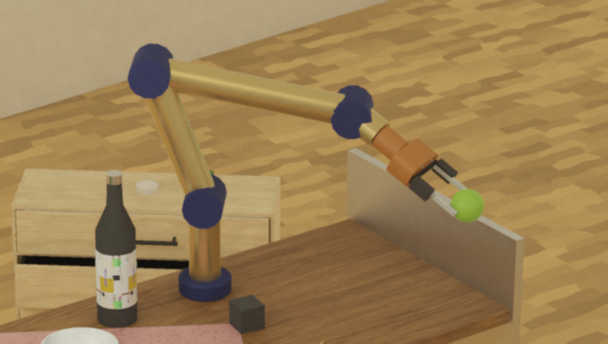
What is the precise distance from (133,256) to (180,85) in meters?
0.331

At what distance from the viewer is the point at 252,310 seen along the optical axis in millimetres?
4791

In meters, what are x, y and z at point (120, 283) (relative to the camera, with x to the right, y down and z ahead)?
(-0.342, 0.208, 4.783)

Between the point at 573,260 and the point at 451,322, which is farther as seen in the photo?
the point at 573,260

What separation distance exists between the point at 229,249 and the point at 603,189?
1861 millimetres

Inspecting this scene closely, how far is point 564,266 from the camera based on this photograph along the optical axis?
690.5cm

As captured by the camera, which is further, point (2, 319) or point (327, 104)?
point (2, 319)

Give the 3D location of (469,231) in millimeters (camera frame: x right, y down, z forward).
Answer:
(319, 116, 4951)

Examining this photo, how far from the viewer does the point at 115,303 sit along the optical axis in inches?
188.90

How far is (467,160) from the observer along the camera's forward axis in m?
7.554

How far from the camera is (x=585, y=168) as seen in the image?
7.513 m

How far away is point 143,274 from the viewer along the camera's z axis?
581.7cm

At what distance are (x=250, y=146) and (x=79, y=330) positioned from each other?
2945mm

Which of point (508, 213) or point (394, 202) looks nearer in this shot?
point (394, 202)

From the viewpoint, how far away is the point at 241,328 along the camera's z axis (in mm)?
4793

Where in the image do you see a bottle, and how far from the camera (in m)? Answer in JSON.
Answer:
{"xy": [115, 259], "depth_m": 4.761}

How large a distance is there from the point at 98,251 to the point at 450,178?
0.686 meters

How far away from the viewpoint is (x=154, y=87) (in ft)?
15.596
